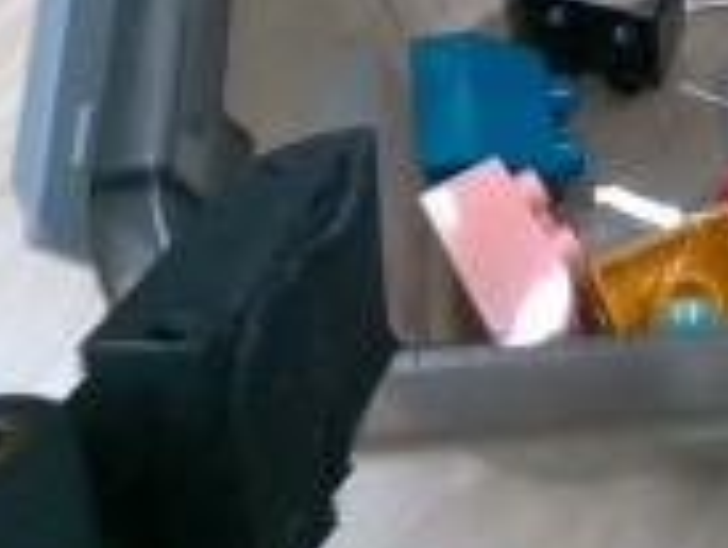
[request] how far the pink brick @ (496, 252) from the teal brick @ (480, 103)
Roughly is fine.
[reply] 4 centimetres
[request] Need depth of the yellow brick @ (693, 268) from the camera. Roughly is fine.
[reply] 24 centimetres
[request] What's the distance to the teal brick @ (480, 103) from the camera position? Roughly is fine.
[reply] 25 centimetres
